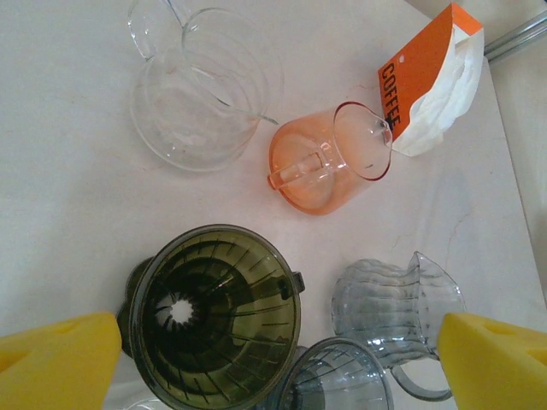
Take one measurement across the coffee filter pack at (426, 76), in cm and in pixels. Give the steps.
Physical size ~ 11.7 cm
Edges: (401, 49), (462, 113)
Apparent size = sqrt((462 - 401)**2 + (113 - 49)**2) = 88 px
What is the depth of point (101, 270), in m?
0.235
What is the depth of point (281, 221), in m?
0.332
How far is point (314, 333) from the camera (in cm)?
32.2
